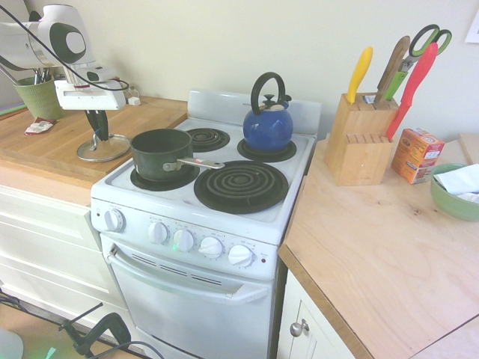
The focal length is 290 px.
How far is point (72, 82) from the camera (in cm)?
75.1
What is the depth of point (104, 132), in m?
0.851
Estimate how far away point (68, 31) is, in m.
0.643
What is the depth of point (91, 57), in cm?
75.3
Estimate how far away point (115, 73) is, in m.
0.780
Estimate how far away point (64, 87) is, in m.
0.797
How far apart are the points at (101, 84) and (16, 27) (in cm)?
19.4
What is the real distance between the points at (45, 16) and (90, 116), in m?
0.259
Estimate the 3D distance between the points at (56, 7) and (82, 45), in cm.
9.5
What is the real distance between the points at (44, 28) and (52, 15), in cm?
5.8
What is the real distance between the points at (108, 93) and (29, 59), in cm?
17.7
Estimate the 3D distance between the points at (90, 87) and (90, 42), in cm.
11.1
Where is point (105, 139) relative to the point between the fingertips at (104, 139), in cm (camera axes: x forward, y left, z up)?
-1.0, -0.9, -0.1
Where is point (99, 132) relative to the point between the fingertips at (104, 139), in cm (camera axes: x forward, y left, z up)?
-1.5, 0.8, 1.8
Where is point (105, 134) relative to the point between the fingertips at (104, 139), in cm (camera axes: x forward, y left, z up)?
-1.9, -1.1, 1.3
